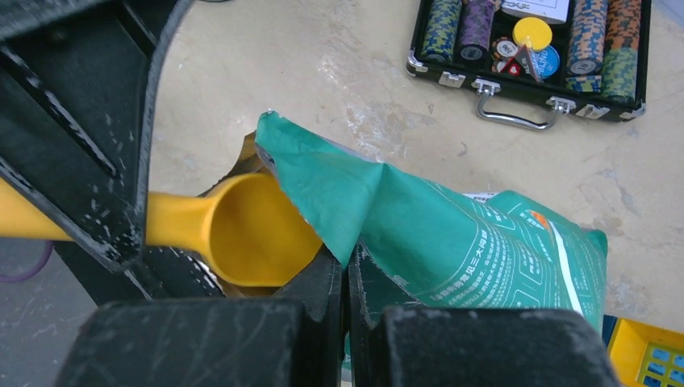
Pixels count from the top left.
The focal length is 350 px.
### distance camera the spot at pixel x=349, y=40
It's roughly 476 mm from the lens.

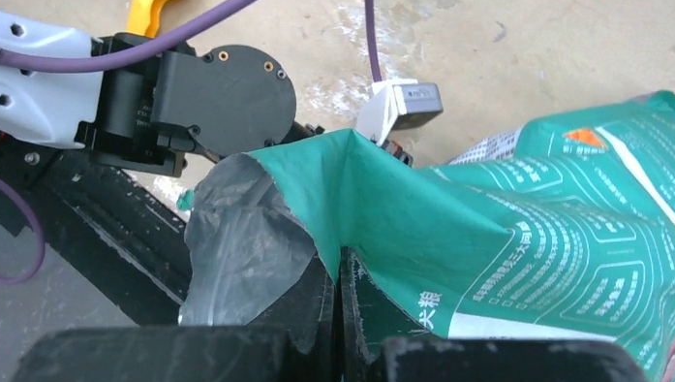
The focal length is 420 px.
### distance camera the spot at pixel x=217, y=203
It's roughly 160 mm from the lens.

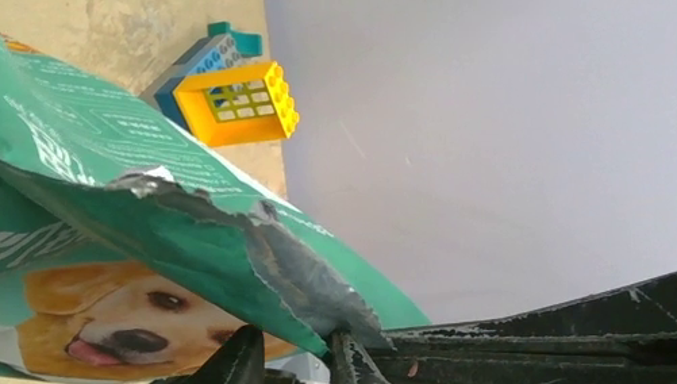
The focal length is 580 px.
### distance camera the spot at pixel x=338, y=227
It's roughly 819 mm from the lens.

